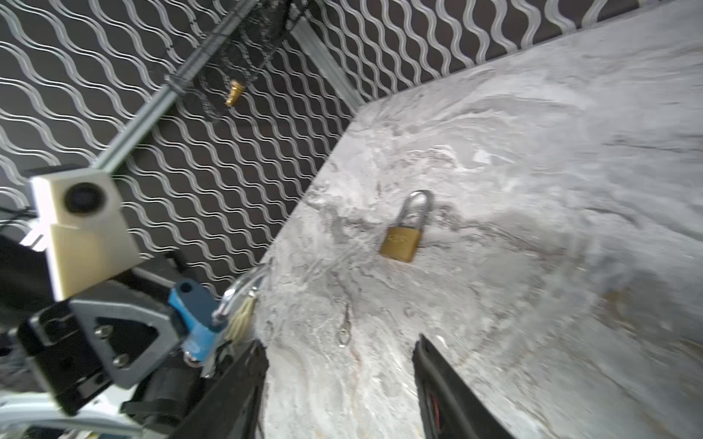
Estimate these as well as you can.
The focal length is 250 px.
**Question:** From the camera, how far is pixel <580, 68>?
Options: 67.0 cm | 32.8 cm
**Answer:** 32.8 cm

**Question:** From the camera, how far is pixel <436, 330>?
Options: 15.2 cm | 27.2 cm | 4.8 cm | 8.5 cm
**Answer:** 27.2 cm

**Question:** From the camera, how far is pixel <402, 107>?
Options: 60.0 cm | 250.8 cm | 96.6 cm | 155.7 cm
**Answer:** 60.0 cm

**Question:** From the camera, how far is pixel <426, 270>?
Options: 32.1 cm | 20.7 cm | 13.4 cm
**Answer:** 32.1 cm

**Question:** From the camera, how far is pixel <524, 161>?
Options: 17.5 cm | 31.1 cm
**Answer:** 31.1 cm

